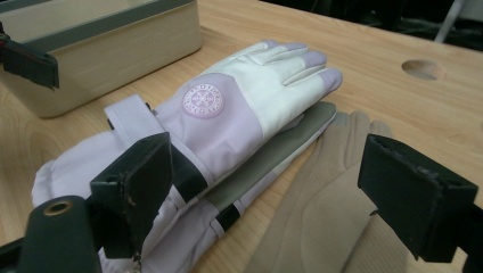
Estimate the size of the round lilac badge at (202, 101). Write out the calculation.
Physical span: about 2.7 cm
Edge pixels: (183, 101), (222, 101)
Span in pixels = 222 - 183 = 39 px
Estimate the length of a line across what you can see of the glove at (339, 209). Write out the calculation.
Physical span: about 6.1 cm
Edge pixels: (291, 185), (366, 224)
Span in pixels = sqrt((366 - 291)^2 + (224 - 185)^2) = 85 px
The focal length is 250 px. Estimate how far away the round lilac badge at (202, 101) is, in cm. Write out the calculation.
Distance = focal length * physical span / span in pixels = 250 * 2.7 / 39 = 17.3 cm
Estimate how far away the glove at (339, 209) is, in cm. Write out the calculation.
Distance = focal length * physical span / span in pixels = 250 * 6.1 / 85 = 17.9 cm
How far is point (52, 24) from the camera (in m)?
0.38
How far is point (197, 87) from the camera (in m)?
0.18
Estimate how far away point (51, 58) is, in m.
0.19
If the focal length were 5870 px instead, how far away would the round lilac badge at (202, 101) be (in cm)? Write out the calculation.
Distance = focal length * physical span / span in pixels = 5870 * 2.7 / 39 = 406.4 cm
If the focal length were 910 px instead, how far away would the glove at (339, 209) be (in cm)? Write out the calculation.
Distance = focal length * physical span / span in pixels = 910 * 6.1 / 85 = 65.3 cm
